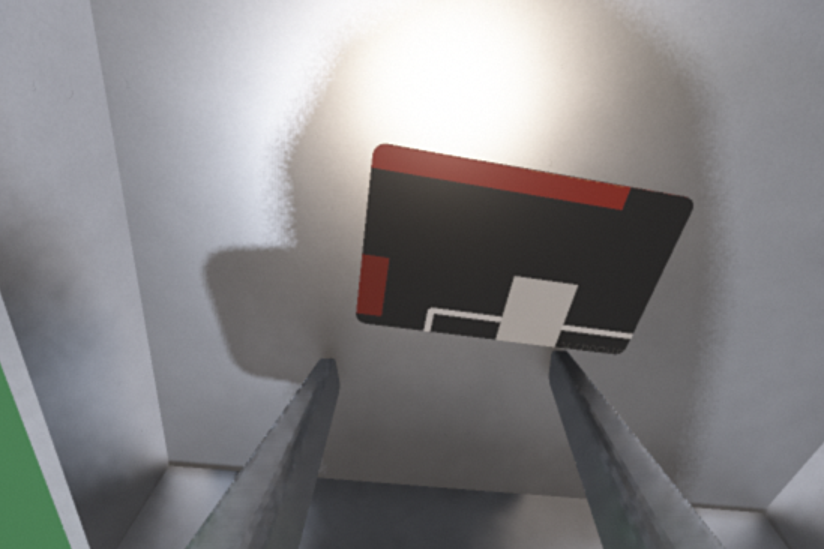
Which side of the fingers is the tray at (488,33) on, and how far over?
right 1.0 cm
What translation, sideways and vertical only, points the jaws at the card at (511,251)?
right 1.9 cm; up 4.2 cm
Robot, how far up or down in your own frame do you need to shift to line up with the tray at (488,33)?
up 9.5 cm
